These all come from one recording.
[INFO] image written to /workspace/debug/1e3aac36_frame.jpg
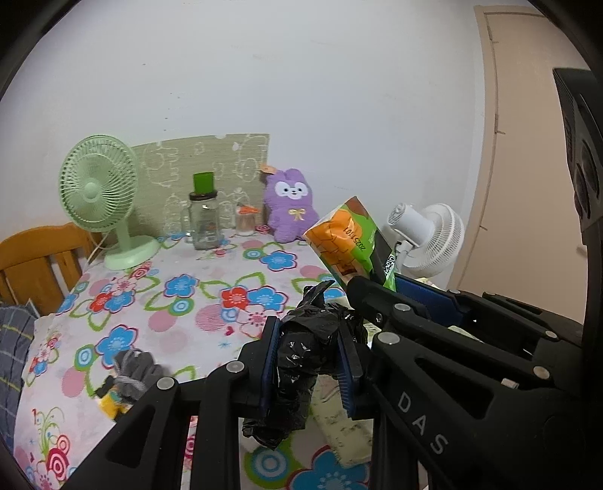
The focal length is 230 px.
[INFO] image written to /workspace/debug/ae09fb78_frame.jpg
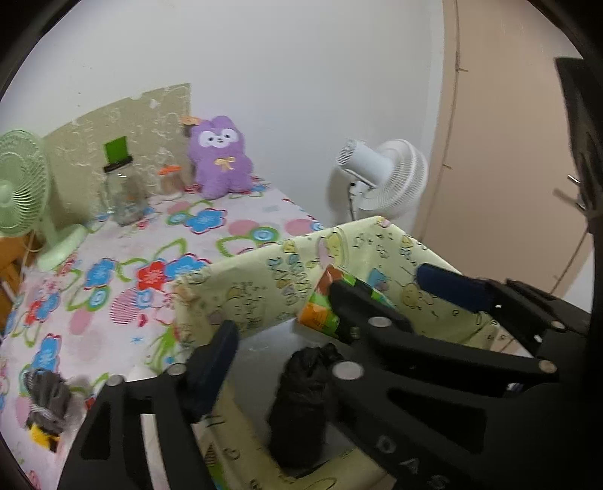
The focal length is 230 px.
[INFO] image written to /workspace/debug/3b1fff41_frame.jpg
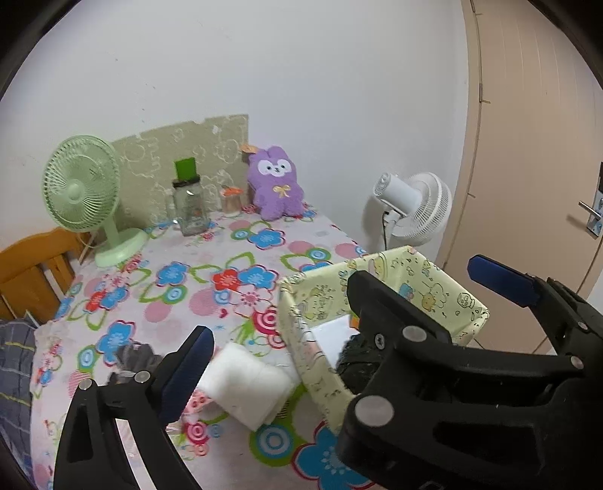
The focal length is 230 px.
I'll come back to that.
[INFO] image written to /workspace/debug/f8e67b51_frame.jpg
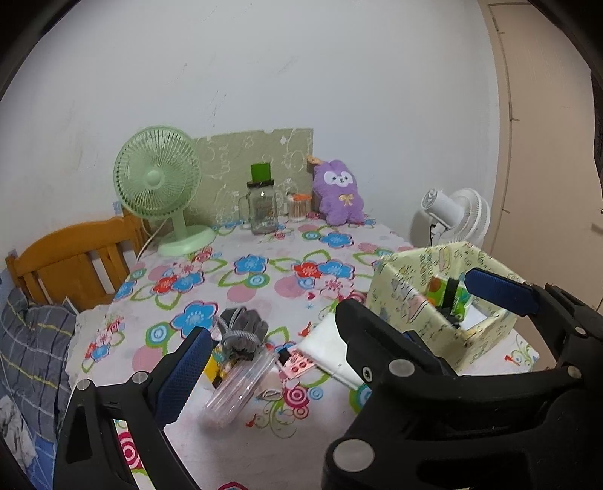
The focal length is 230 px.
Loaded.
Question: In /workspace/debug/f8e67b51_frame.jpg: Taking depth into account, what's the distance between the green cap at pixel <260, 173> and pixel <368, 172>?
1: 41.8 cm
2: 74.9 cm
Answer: 1

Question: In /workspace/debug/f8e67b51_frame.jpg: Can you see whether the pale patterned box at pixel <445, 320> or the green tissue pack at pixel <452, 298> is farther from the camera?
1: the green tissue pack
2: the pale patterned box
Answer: 1

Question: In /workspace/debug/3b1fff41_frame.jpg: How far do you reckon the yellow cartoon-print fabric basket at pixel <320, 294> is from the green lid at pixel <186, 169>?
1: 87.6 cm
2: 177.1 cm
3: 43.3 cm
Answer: 3

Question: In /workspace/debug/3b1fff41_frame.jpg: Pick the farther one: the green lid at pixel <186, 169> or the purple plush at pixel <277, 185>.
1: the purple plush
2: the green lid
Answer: 1

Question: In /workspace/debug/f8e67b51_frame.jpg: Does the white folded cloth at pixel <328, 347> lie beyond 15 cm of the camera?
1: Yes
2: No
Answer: 1

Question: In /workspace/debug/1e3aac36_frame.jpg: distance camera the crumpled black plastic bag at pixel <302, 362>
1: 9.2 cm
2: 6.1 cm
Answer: 1

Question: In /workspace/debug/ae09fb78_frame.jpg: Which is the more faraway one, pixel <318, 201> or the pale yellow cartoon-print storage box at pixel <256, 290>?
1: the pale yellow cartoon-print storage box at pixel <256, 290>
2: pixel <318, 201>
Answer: 2

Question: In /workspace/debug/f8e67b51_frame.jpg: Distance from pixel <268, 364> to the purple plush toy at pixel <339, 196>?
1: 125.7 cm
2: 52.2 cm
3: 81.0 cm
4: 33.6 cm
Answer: 2

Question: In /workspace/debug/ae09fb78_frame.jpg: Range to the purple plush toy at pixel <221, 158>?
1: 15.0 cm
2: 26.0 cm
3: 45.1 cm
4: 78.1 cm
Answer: 3

